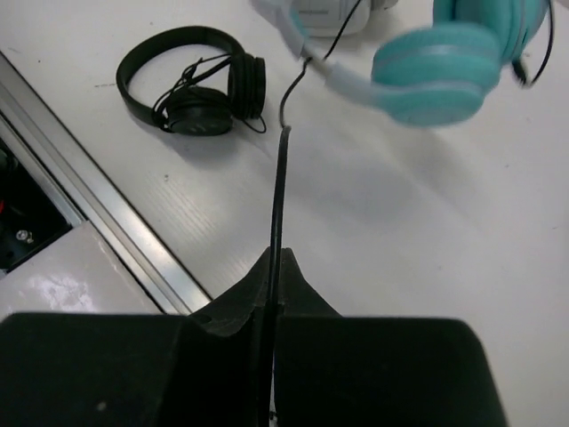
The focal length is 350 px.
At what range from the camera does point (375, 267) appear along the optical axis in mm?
365

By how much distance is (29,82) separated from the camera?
1.294ft

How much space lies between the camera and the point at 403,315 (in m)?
0.350

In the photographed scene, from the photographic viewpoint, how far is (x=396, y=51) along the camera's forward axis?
22.7cm

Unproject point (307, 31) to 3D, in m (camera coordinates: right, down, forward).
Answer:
(0.019, -0.232, 0.450)

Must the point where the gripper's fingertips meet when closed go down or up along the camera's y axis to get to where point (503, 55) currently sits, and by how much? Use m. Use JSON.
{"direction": "up", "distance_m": 0.125}

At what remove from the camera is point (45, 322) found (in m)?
0.034

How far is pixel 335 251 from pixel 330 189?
0.071 m

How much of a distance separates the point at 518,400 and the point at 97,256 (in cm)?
42.9

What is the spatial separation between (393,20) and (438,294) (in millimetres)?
387

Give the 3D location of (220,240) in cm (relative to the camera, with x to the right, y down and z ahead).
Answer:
(-7.3, 3.0, 35.6)

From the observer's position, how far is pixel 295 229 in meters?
0.369

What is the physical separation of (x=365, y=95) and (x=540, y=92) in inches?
15.46

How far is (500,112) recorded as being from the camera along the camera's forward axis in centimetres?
46.2

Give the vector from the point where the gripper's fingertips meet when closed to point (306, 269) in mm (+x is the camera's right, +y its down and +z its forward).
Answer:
(20, 40, 207)

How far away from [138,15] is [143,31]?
0.094 feet

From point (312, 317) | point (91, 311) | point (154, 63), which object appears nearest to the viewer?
point (312, 317)

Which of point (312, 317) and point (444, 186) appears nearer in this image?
point (312, 317)

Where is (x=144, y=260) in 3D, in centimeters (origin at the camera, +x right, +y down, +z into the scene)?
(-14.5, 4.8, 34.0)

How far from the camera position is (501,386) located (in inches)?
12.63

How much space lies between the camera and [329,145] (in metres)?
0.411

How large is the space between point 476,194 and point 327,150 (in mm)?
184

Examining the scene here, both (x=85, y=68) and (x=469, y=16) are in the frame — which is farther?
(x=85, y=68)

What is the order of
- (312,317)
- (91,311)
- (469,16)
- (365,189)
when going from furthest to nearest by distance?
(365,189) > (91,311) > (469,16) > (312,317)

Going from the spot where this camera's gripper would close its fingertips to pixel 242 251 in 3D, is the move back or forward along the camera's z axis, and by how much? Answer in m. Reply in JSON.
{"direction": "forward", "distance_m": 0.205}

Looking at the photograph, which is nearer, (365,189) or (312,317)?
(312,317)

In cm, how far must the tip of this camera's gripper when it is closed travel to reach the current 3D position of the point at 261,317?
7.2
